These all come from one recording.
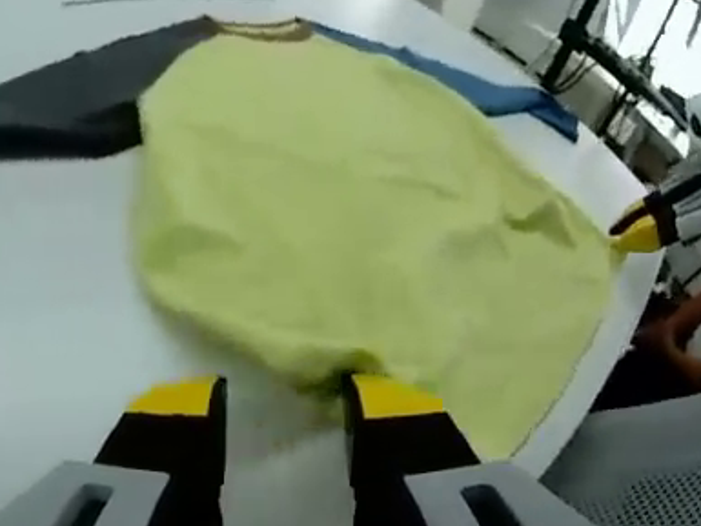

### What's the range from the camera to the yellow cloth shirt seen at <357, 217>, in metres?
0.219 meters

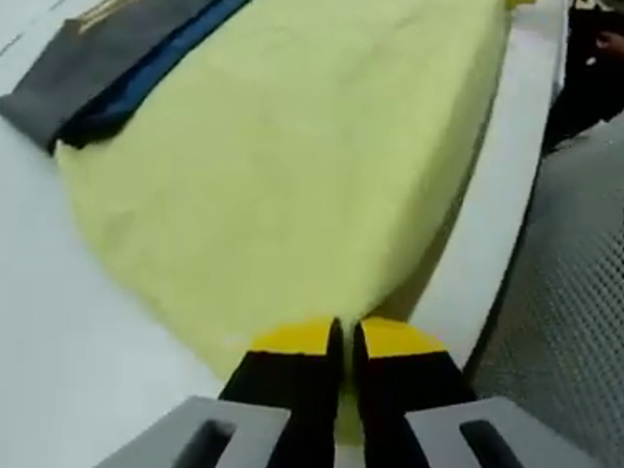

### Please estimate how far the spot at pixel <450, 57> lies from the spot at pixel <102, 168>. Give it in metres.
0.233 meters

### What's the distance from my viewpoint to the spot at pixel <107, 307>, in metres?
0.154 meters

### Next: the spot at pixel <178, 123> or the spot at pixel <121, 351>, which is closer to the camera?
the spot at pixel <121, 351>

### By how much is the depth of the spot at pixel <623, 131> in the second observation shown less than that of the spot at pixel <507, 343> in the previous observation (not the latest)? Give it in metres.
0.084 meters

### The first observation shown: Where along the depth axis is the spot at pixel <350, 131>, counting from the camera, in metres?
0.269 meters

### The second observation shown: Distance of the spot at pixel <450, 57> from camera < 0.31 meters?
yes

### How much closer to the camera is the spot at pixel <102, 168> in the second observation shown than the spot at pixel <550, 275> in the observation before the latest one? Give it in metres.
0.075 meters

